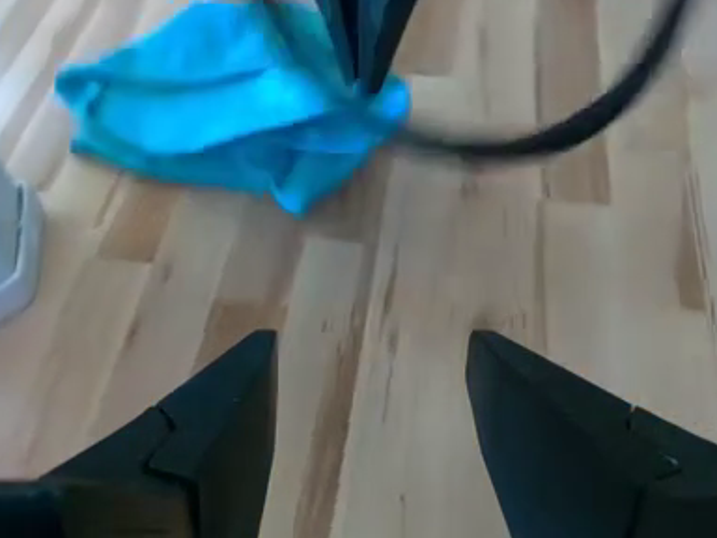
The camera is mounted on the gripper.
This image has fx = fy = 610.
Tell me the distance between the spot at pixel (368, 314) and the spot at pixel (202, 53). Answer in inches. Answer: Roughly 8.2 inches
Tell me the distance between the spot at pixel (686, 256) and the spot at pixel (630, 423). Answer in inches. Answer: Roughly 12.3 inches
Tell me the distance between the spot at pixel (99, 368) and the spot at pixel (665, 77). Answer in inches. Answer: Roughly 16.0 inches
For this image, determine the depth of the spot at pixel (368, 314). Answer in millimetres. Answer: Roughly 336 millimetres
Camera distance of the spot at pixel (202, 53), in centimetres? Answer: Roughly 39.4 centimetres
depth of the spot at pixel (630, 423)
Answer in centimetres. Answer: Roughly 7.3 centimetres
